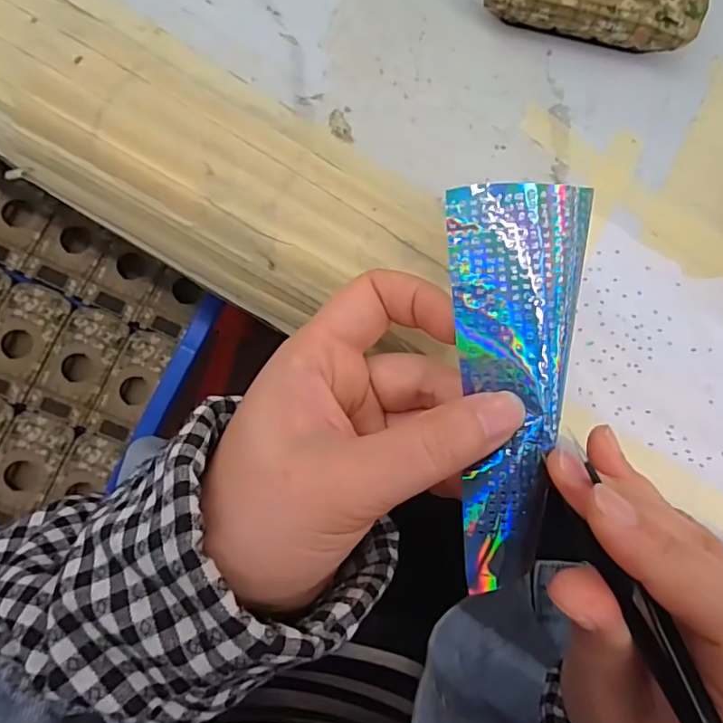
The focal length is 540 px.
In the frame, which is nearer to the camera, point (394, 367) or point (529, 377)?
point (529, 377)

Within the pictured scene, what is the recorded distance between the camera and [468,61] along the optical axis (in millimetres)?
236

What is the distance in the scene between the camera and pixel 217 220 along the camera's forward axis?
223 mm

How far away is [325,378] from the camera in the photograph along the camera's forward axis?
6.89 inches

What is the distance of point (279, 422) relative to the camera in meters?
0.16

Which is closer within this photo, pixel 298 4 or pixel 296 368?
pixel 296 368

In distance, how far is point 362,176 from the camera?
226 millimetres

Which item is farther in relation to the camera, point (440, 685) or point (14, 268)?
point (14, 268)

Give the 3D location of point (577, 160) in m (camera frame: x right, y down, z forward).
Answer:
(0.098, -0.090, 0.235)

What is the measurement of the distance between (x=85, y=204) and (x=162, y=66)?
0.211 ft

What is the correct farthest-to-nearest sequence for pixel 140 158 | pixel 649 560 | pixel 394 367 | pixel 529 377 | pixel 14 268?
1. pixel 14 268
2. pixel 140 158
3. pixel 394 367
4. pixel 529 377
5. pixel 649 560

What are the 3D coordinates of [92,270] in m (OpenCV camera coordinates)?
(-0.227, -0.079, 0.498)

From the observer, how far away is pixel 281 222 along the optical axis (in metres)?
0.22

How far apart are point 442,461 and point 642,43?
0.21 meters

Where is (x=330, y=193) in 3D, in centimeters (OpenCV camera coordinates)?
(-1.1, -6.8, 22.3)

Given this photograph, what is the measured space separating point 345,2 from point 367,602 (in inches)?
9.46

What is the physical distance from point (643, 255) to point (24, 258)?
0.49m

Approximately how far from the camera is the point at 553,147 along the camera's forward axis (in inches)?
9.20

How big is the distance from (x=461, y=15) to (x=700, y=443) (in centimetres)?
21.8

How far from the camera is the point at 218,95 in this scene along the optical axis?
0.751 ft

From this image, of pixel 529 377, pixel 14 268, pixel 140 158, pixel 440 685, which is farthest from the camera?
pixel 14 268

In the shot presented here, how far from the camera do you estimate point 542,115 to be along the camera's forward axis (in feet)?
0.77
